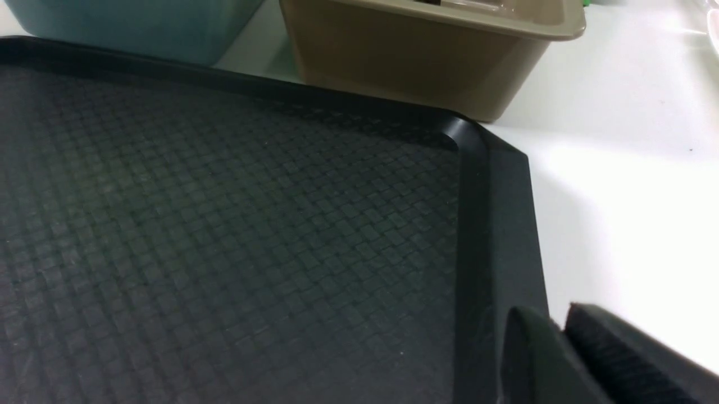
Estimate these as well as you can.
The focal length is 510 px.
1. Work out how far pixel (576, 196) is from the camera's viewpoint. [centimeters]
about 34.4 centimeters
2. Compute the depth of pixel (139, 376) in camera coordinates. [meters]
about 0.223 meters
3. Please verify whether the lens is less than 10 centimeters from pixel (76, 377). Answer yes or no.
no
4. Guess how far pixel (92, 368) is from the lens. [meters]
about 0.224 meters
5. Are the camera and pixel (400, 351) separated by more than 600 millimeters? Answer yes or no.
no
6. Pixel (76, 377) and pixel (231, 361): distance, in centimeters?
about 6.4 centimeters
